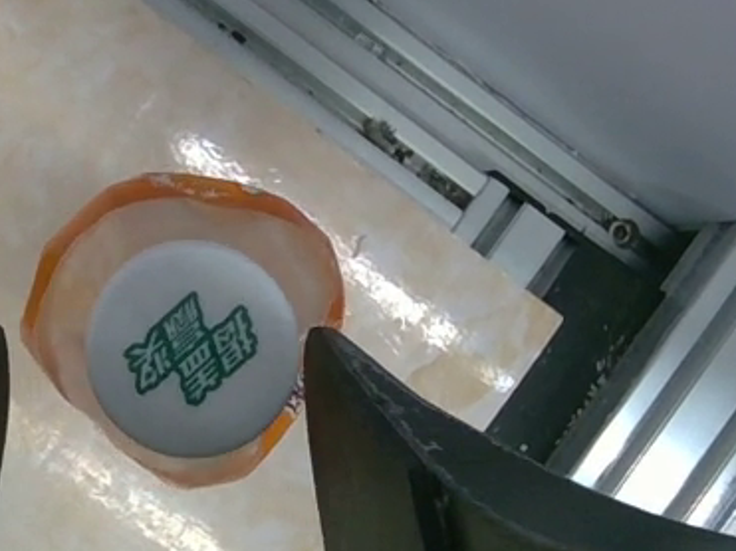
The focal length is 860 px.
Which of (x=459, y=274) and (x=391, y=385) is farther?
(x=459, y=274)

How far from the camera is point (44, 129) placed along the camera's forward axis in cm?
31.4

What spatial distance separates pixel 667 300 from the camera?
397 millimetres

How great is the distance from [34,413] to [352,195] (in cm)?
15.2

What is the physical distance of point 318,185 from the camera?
1.125 ft

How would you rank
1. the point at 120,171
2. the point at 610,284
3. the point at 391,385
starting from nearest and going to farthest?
the point at 391,385, the point at 120,171, the point at 610,284

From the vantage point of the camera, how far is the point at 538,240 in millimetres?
385

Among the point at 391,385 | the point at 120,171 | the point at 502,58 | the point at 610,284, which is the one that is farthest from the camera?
the point at 610,284

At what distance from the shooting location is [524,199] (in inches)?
15.23

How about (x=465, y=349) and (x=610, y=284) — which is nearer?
(x=465, y=349)

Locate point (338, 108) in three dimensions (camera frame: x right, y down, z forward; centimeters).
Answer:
(-1.3, -7.0, 36.3)

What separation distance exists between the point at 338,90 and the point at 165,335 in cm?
25.2

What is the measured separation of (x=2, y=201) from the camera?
31.2 cm

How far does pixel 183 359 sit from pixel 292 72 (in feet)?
0.820

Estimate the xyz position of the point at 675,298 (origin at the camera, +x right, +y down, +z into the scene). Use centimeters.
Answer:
(12.4, 0.8, 39.2)

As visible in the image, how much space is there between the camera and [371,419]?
0.105 m

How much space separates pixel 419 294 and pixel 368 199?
4.3 centimetres

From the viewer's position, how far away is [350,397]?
0.115 m

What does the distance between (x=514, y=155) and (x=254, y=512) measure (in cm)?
18.6

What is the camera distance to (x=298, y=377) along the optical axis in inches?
5.35

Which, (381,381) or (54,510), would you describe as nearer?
(381,381)

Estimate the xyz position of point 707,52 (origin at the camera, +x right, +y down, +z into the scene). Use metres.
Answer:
(0.099, -0.067, 0.279)

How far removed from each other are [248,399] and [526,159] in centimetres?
28.5
